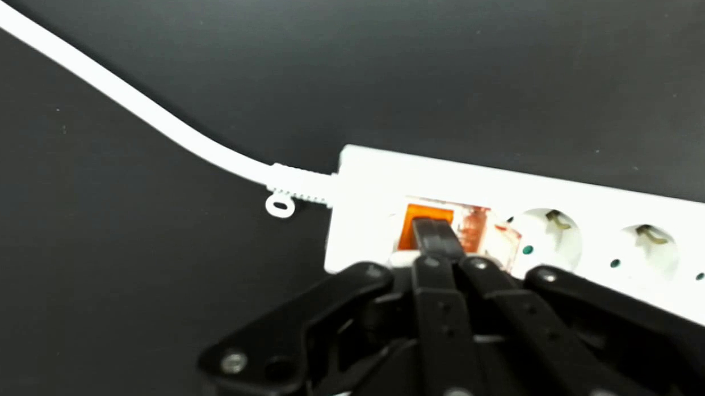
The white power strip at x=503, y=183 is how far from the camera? The distance from the camera to the white power strip at x=503, y=183 is 17.8 centimetres.
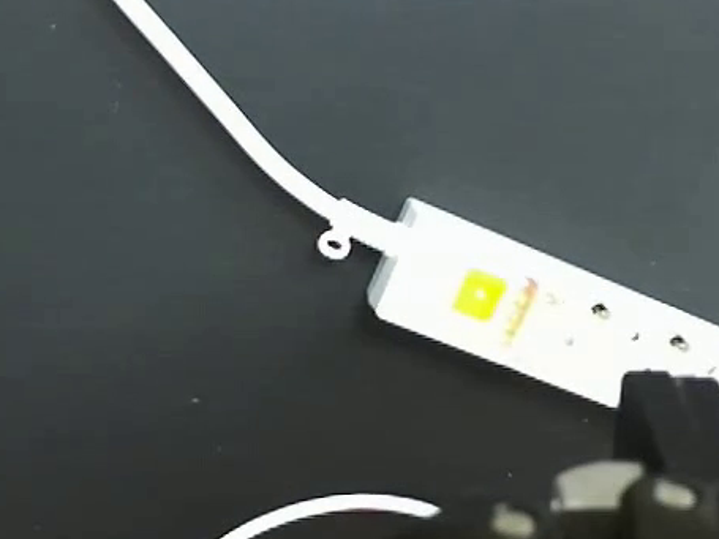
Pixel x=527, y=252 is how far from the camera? The distance from the camera to pixel x=527, y=252 is 50.4 centimetres.
